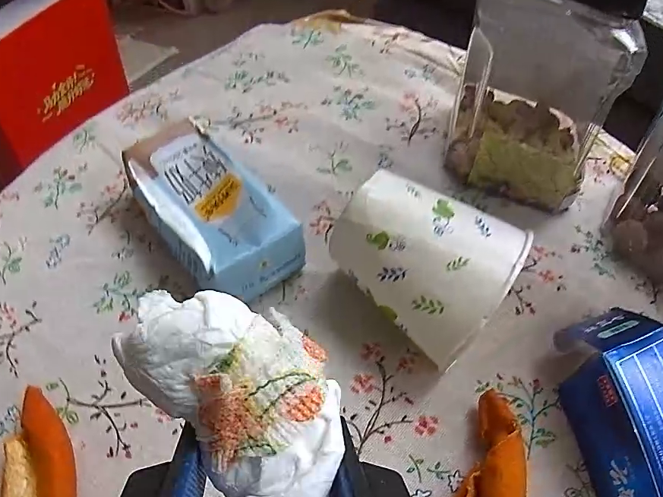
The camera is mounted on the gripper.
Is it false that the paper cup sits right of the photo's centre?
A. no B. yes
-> A
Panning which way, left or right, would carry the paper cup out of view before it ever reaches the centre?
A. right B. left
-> B
